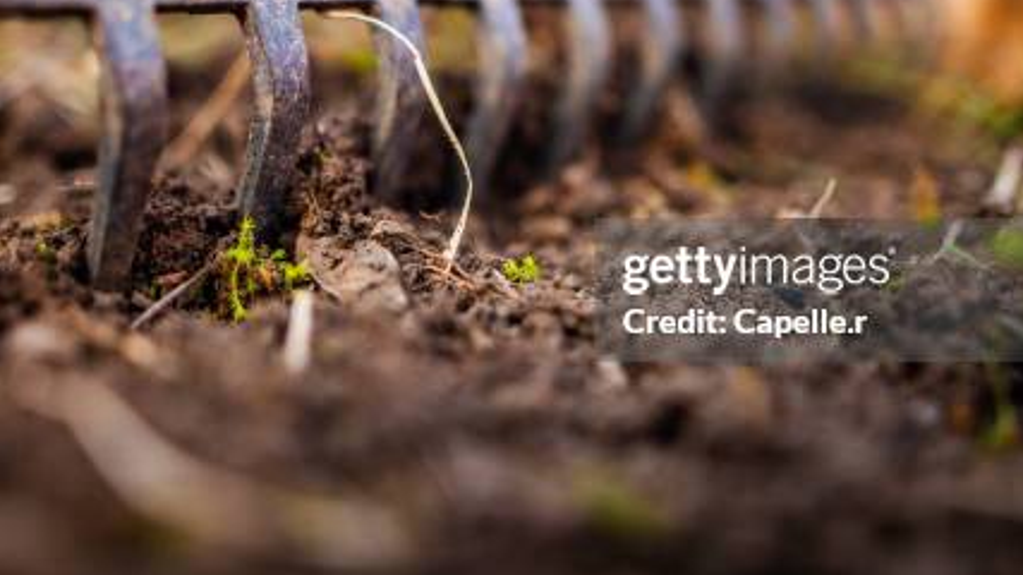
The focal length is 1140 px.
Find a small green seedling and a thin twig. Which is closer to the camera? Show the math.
Small green seedling: pixel (257, 271), depth ≈ 21.9 cm
Thin twig: pixel (207, 485), depth ≈ 15.0 cm
Depths: 15.0 < 21.9
Answer: thin twig
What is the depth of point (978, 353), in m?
0.20
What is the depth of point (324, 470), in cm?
15.5
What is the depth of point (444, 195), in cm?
27.0
